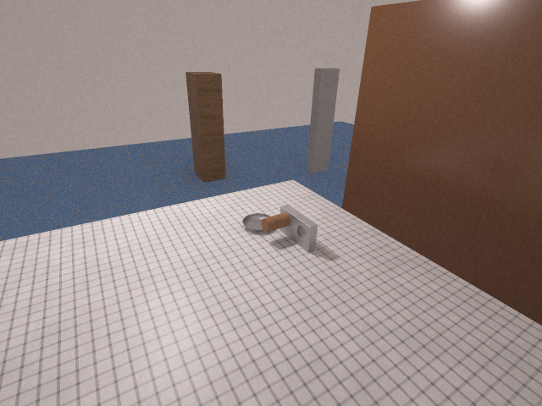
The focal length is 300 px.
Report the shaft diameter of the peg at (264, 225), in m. 0.03
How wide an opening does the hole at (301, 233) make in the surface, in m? 0.03
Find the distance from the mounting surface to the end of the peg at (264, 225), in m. 0.06
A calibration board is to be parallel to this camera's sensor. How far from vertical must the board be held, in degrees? 26
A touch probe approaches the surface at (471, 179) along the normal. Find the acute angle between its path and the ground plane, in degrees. 0
